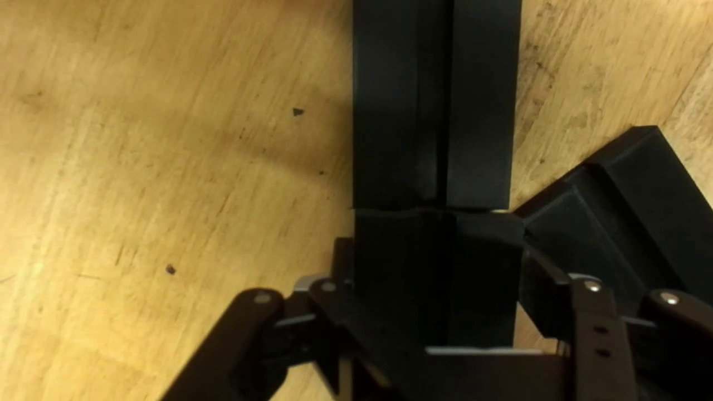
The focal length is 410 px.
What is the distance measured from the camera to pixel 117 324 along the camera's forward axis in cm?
19.2

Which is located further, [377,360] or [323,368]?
[323,368]

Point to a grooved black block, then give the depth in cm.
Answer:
(487, 273), 14.2 cm

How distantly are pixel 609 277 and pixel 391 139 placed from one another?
0.370 feet

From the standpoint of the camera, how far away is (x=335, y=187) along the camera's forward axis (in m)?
0.181

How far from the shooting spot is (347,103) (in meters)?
0.175

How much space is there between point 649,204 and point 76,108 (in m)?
0.244

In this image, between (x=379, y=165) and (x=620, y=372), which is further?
(x=379, y=165)

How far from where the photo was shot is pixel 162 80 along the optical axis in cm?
17.5

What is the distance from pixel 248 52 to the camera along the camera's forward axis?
17.3 cm

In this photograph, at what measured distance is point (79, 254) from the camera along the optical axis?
0.187 m

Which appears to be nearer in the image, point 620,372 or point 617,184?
point 620,372

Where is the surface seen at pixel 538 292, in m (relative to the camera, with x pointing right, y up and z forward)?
(0.061, -0.031, 0.140)

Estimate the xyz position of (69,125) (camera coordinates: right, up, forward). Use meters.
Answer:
(-0.126, 0.034, 0.179)

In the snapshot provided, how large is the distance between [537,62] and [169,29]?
155 mm

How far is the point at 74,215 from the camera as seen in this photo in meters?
0.185

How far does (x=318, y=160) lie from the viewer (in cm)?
17.9

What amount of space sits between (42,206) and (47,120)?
0.039 meters
